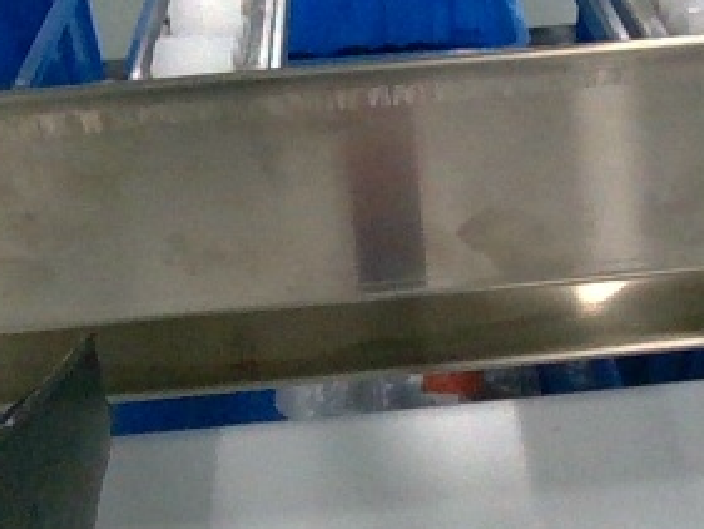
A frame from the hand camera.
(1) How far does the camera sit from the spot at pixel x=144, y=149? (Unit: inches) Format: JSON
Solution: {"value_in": 9}
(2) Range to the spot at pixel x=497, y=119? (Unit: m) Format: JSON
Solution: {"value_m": 0.22}
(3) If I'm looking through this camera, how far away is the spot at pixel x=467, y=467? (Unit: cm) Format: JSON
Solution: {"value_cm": 34}
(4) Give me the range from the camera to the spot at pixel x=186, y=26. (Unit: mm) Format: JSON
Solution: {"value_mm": 298}
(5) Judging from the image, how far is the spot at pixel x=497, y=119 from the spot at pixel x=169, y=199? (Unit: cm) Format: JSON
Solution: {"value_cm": 7}
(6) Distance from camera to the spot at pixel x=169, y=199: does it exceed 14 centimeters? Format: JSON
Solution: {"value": true}
